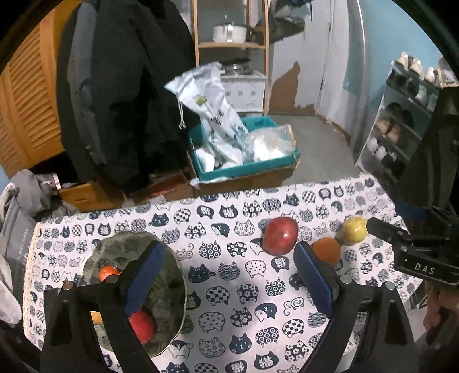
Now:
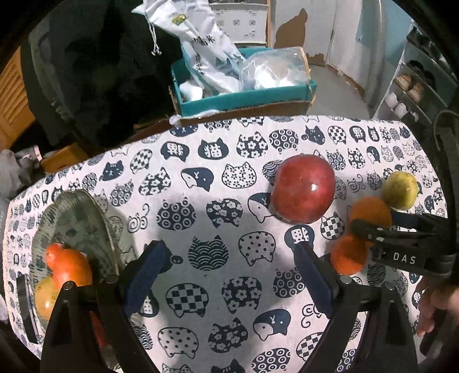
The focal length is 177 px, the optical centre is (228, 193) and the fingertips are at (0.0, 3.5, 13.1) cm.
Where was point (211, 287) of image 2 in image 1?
[231, 289]
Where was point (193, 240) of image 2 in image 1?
[220, 264]
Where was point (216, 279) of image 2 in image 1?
[233, 285]
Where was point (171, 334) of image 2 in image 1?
[208, 316]
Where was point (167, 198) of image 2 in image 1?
[204, 241]
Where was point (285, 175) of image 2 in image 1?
[270, 229]
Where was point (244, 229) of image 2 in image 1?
[247, 258]
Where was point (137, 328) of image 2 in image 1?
[183, 317]
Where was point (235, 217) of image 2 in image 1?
[242, 252]
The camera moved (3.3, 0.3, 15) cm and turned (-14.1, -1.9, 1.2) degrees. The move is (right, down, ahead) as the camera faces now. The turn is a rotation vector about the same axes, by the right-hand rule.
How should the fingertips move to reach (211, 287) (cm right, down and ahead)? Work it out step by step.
Same point in image 1: (231, 289)
Lens distortion: too large to triangulate
Estimated depth ≈ 14.9 cm
Right of the camera ≈ -1.5 cm
Down from the camera ≈ 8.9 cm
From the fingertips = (right, down, depth) − fingertips = (-1.5, 8.9, 14.9) − (0.0, 3.5, 13.1) = (-1.5, 5.4, 1.8) cm
Between the fingers? no
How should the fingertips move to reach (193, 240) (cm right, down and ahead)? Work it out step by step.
Same point in image 1: (220, 264)
Lens distortion: small
Without the rotation = (220, 264) rotated by (14.1, 1.9, -1.2) degrees = (227, 217)
Shift in x = 227 − 193 = 34 px
Pixels from centre = 227 − 228 = -1 px
Depth = (focal length × move right − pixels from centre × move ahead) ÷ shift = (177 × 3.3 − (-1) × 15) ÷ 34 = (584.1 − (-15)) ÷ 34 = 599.1 ÷ 34 = 17.6 cm
Right of the camera ≈ -3.6 cm
Down from the camera ≈ 4.8 cm
From the fingertips = (right, down, depth) − fingertips = (-3.6, 4.8, 17.6) − (0.0, 3.5, 13.1) = (-3.6, 1.3, 4.5) cm
Between the fingers? no
